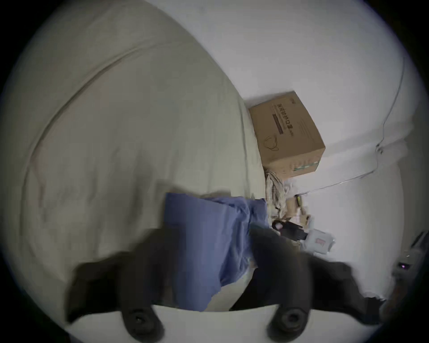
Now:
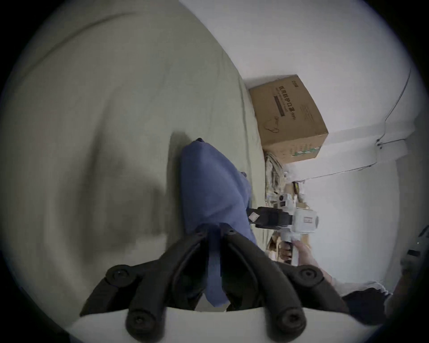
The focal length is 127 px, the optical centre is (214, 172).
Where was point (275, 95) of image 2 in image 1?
[274, 113]
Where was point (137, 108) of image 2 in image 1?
[159, 154]
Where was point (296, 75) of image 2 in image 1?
[294, 91]
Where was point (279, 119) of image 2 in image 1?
[278, 137]
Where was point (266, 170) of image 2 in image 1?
[266, 187]
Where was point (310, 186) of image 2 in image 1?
[311, 199]
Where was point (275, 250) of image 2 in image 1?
hidden
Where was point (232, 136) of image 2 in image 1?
[232, 162]
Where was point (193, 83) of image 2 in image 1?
[198, 120]
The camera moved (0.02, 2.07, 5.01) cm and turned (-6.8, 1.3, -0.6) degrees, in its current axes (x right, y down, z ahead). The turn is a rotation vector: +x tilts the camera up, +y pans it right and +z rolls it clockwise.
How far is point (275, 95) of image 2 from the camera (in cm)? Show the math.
In image 1: (274, 113)
Lens distortion: too large to triangulate
Depth by eye ≈ 82.7 cm
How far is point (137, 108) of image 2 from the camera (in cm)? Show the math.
In image 1: (159, 154)
Lens distortion: too large to triangulate
Depth by eye ≈ 10.0 cm
